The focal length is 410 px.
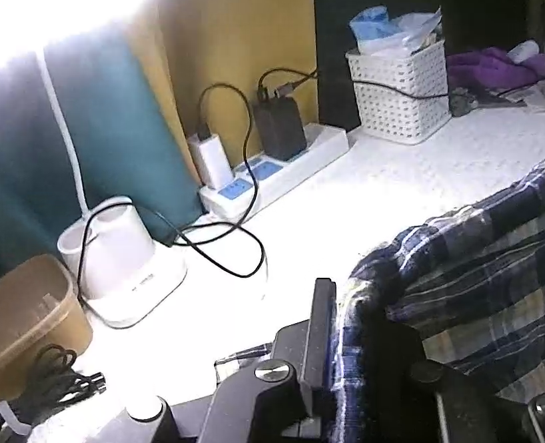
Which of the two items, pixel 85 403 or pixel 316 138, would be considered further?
pixel 316 138

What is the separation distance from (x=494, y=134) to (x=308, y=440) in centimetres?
48.7

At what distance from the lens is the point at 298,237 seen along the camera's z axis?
0.405m

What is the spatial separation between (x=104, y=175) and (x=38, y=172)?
0.224ft

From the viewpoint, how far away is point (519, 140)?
425 mm

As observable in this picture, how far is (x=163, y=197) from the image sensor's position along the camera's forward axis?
1.401 feet

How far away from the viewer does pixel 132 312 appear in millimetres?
362

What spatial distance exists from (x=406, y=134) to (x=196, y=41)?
10.86 inches

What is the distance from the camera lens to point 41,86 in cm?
28.1

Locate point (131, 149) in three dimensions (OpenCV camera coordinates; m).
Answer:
(-0.135, -0.065, 0.368)

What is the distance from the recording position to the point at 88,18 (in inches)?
10.15

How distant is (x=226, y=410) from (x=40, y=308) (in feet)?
1.052

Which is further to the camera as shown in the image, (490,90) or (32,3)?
(490,90)

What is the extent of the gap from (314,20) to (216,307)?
0.338m

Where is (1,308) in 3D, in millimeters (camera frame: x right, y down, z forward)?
(-265, 87, 327)

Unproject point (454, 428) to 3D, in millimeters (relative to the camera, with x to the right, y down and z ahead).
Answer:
(31, 38, 62)

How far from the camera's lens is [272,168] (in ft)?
1.546

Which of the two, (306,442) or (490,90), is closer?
(306,442)

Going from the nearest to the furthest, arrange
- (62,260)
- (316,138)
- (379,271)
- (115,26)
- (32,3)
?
1. (379,271)
2. (32,3)
3. (115,26)
4. (62,260)
5. (316,138)

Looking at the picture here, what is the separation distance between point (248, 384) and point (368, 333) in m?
0.030

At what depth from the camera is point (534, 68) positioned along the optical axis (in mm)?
477

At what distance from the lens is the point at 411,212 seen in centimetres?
38.6

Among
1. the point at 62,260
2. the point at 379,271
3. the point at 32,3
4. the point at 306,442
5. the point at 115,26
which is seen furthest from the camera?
the point at 62,260
